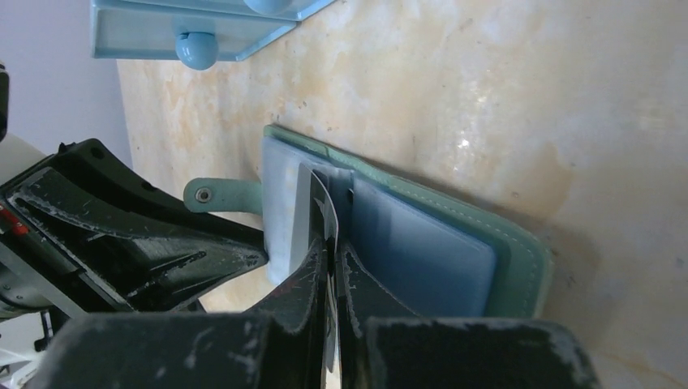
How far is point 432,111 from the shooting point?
11.3 centimetres

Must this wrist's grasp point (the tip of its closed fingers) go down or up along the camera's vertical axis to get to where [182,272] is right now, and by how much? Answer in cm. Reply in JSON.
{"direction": "down", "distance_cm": 2.3}

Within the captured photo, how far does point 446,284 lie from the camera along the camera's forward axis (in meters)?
0.11

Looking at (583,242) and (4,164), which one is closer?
(583,242)

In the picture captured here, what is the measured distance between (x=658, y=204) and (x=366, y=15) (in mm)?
105

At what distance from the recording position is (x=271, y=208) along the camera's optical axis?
198 millimetres

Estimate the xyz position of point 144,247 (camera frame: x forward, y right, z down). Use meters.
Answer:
(0.193, -0.111, 0.028)

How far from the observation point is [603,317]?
0.09 metres

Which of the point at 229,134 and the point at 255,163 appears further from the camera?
the point at 229,134

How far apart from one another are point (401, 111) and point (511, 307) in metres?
0.07

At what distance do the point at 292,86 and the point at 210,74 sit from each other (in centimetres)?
11.7

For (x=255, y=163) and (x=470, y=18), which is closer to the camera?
(x=470, y=18)

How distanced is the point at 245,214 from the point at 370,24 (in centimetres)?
16.9

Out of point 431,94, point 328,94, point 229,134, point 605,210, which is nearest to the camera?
point 605,210

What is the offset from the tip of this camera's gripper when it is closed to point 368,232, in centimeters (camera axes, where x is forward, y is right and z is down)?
(-1.0, 1.4, -0.6)

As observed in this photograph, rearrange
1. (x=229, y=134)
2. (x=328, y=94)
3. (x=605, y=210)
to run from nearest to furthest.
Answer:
(x=605, y=210), (x=328, y=94), (x=229, y=134)

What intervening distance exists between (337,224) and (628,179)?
9.2 centimetres

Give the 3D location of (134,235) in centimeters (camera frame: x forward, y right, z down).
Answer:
(17.9, -10.8, 2.0)

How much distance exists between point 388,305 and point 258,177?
0.17 metres

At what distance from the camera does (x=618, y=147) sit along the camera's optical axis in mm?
77

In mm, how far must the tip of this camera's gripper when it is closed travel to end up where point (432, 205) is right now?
49

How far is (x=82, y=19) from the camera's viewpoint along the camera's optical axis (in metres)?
0.55

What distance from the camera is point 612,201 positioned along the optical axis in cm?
8.0

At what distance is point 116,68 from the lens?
60.3cm

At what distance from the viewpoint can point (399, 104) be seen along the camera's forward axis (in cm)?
12.4

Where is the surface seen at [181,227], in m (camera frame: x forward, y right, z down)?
(0.196, -0.091, 0.017)

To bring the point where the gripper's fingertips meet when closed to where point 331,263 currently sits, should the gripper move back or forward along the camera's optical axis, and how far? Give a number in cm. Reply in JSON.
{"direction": "back", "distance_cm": 2.8}
